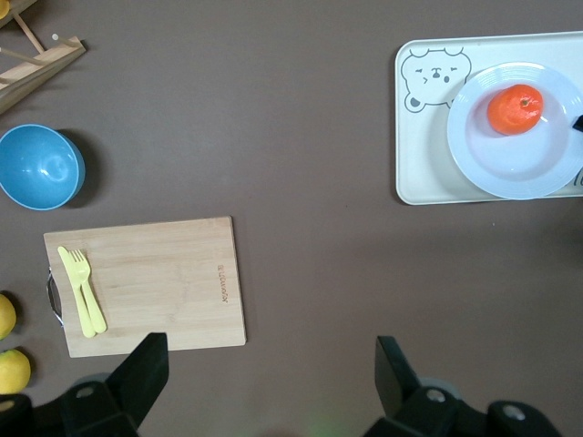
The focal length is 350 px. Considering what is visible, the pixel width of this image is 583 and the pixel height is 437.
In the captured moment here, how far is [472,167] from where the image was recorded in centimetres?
60.0

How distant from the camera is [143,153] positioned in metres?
0.602

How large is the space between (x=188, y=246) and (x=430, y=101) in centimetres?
47.9

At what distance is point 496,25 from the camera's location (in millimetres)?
566

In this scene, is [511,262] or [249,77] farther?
[511,262]

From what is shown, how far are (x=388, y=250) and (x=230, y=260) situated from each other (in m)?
0.281

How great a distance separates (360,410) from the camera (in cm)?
68.4

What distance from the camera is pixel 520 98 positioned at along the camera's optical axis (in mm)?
526

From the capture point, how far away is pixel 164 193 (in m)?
0.613

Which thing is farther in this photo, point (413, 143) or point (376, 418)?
point (376, 418)

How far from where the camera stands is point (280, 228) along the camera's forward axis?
0.623 meters

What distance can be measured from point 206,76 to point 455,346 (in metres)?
0.656

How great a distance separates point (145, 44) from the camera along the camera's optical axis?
22.49 inches

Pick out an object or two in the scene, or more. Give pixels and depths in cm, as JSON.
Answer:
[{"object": "plate", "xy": [509, 164], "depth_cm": 60.0}]

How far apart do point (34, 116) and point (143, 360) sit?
64.6 cm

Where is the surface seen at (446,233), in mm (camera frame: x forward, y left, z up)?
(623, -270, -20)

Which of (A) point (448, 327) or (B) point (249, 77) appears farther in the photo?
(A) point (448, 327)

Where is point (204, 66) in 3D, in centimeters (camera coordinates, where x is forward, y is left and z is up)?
(57.7, 14.8, 25.6)
